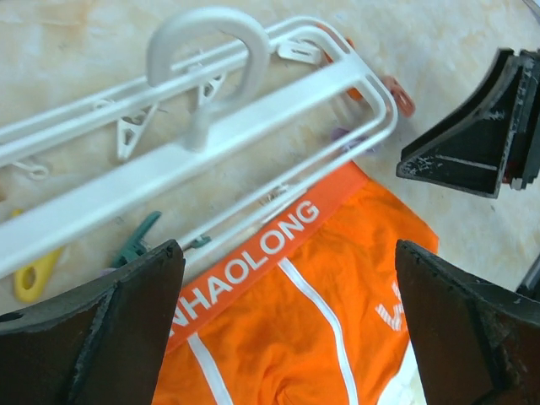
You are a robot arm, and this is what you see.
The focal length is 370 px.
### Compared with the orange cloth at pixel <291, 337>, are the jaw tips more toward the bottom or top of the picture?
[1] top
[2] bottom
1

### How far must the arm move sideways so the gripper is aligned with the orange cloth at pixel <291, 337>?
0.002 m right

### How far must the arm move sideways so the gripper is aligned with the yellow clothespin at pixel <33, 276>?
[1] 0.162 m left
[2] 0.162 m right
1

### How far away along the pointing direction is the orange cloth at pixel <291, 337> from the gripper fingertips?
0.019 m

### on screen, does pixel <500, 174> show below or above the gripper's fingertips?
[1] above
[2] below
1

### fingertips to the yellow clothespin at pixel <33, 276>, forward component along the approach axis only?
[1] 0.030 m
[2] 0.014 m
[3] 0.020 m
1

